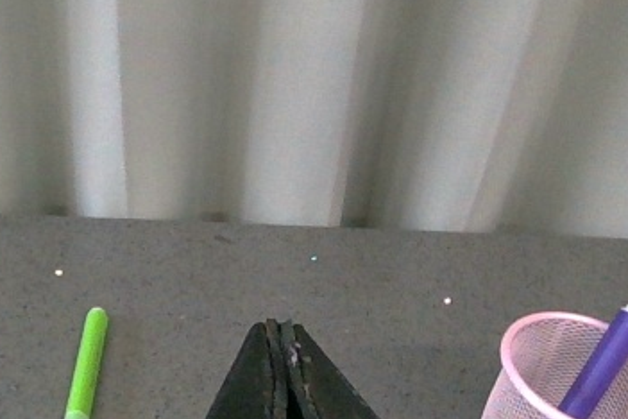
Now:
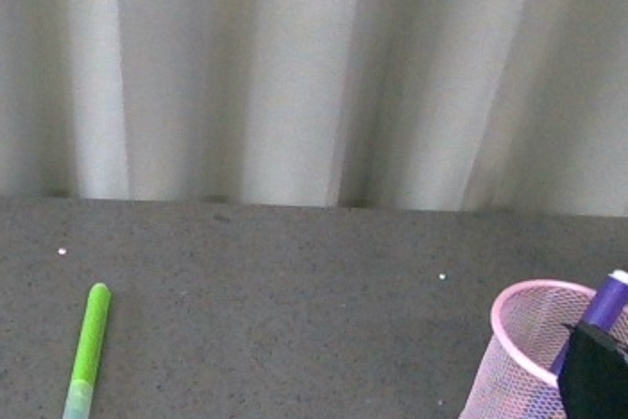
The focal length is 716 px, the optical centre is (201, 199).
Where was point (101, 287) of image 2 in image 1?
[98, 311]
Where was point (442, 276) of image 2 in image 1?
[448, 300]
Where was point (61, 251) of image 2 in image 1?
[58, 272]
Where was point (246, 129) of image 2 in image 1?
[247, 147]
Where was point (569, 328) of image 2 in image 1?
[580, 362]
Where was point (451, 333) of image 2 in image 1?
[457, 361]
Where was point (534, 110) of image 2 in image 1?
[541, 128]
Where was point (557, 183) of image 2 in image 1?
[564, 202]
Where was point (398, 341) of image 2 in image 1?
[402, 368]
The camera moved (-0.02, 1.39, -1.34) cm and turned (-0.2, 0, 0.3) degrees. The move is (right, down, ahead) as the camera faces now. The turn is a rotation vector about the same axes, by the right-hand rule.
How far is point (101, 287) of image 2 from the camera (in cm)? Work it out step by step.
Match in image 1: (98, 311)
Lens distortion: small
Corrected for the turn = (98, 311) rotated by (0.2, 0, -0.3) degrees = (99, 309)
Disparity in y = 309 - 287 = 22 px
Pixels from centre = 309 - 199 = 110 px
Depth = (focal length * move down - pixels from centre * move ahead) / disparity = (716 * 1.39 - 110 * (-1.34)) / 22 = (995.24 - (-147.4)) / 22 = 1142.64 / 22 = 51.9 cm
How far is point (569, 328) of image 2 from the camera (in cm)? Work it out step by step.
Match in image 1: (580, 362)
Lens distortion: small
Corrected for the turn = (580, 362) rotated by (0.2, 0, -0.3) degrees = (581, 357)
Disparity in y = 357 - 328 = 29 px
Pixels from centre = 357 - 199 = 158 px
Depth = (focal length * move down - pixels from centre * move ahead) / disparity = (716 * 1.39 - 158 * (-1.34)) / 29 = (995.24 - (-211.72)) / 29 = 1206.96 / 29 = 41.6 cm
